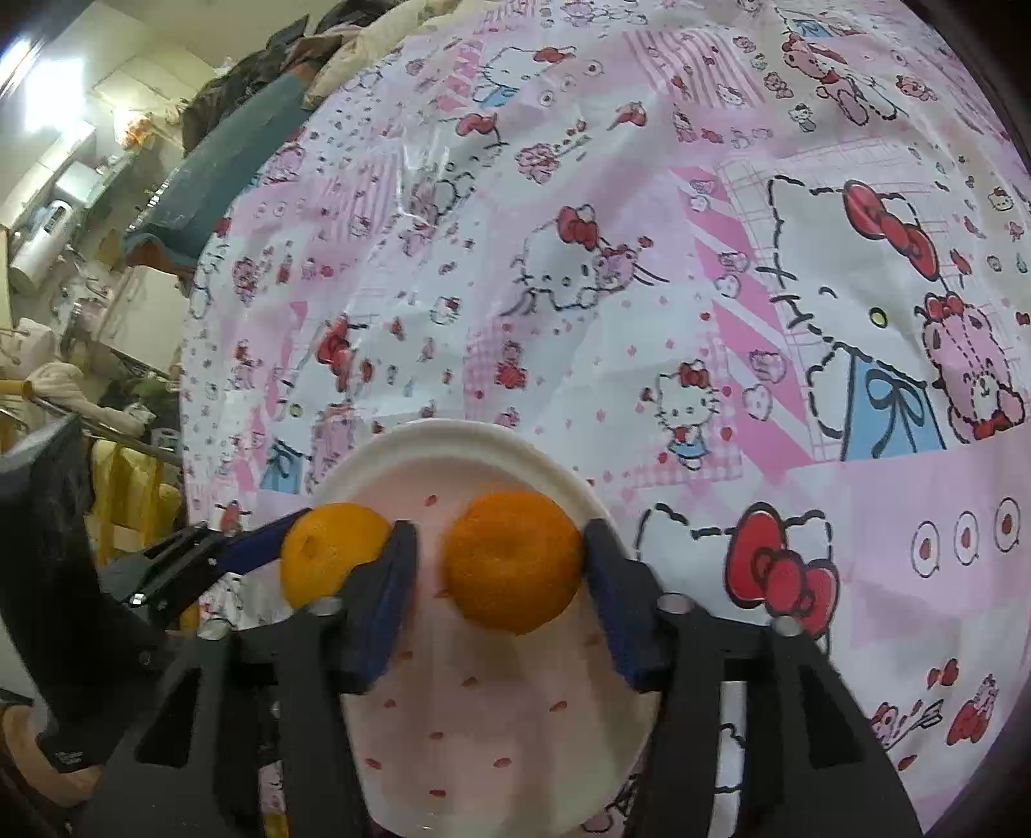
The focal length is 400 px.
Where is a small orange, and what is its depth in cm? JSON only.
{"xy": [513, 554], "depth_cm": 9.5}
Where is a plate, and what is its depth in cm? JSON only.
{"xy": [484, 734], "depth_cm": 13.5}
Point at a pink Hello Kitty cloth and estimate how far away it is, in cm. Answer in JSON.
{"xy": [721, 251], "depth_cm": 14.2}
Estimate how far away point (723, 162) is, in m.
0.150
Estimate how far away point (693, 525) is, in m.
0.117
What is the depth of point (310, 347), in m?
0.275
